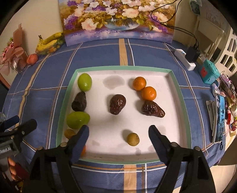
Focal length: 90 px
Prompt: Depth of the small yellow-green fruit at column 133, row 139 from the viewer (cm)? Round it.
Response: It's about 16 centimeters away.

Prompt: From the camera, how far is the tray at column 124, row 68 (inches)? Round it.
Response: 9 inches, roughly.

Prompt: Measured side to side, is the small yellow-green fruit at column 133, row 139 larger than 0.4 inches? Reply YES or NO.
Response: YES

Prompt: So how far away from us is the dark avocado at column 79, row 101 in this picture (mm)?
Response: I'd estimate 184 millimeters.

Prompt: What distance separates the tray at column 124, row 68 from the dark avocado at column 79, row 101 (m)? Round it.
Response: roughly 0.15 meters

